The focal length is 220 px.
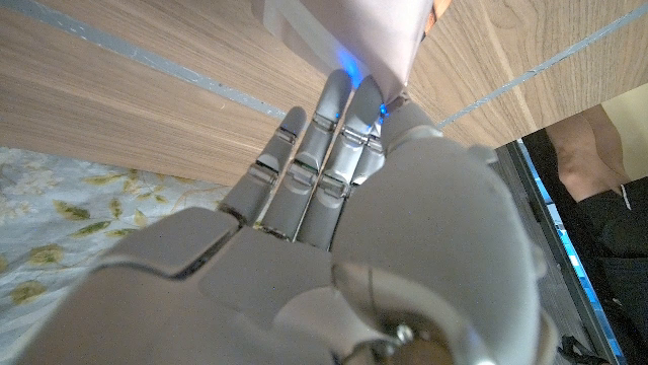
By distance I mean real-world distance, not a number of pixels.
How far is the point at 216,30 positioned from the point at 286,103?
11.5cm

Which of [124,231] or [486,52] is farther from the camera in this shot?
[124,231]

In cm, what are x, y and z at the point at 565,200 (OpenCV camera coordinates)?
(131.4, 4.9, 124.4)

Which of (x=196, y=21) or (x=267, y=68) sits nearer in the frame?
(x=196, y=21)

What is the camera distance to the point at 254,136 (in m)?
0.375

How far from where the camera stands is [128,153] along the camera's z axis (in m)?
0.373

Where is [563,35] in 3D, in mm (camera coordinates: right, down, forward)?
(292, -177, 279)

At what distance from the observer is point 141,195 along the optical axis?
15.61 inches

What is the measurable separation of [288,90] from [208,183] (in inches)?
11.82

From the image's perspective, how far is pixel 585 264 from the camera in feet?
3.845

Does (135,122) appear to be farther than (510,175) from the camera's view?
No

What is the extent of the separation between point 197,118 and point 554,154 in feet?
5.702

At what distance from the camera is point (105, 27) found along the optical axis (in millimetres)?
208

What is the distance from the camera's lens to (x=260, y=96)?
11.93 inches

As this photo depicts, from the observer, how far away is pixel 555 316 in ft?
4.161

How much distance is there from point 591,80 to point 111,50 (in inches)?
25.72

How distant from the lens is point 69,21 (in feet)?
0.657
